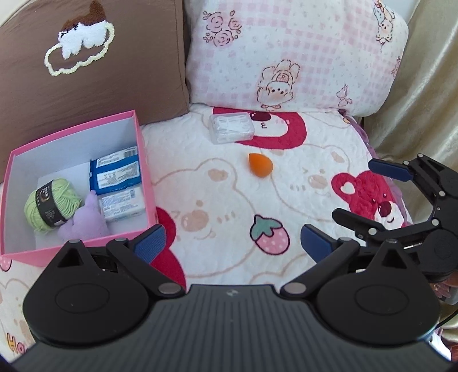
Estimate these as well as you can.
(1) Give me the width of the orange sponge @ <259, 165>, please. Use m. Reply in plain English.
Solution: The true width of the orange sponge @ <259, 165> is 0.046 m.
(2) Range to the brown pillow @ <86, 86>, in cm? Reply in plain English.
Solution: Relative to the camera, the brown pillow @ <86, 86> sits at a depth of 29.8 cm.
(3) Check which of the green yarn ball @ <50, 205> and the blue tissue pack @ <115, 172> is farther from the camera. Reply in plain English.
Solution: Between the green yarn ball @ <50, 205> and the blue tissue pack @ <115, 172>, the greater distance from the camera belongs to the blue tissue pack.
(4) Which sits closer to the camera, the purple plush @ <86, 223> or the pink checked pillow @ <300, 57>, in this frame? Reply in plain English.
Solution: When the purple plush @ <86, 223> and the pink checked pillow @ <300, 57> are compared by distance to the camera, the closer is the purple plush.
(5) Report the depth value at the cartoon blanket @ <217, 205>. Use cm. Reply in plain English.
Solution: From the viewpoint of this photo, the cartoon blanket @ <217, 205> is 38.0 cm away.
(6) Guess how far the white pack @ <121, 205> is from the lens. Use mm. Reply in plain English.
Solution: The distance between the lens and the white pack @ <121, 205> is 330 mm.
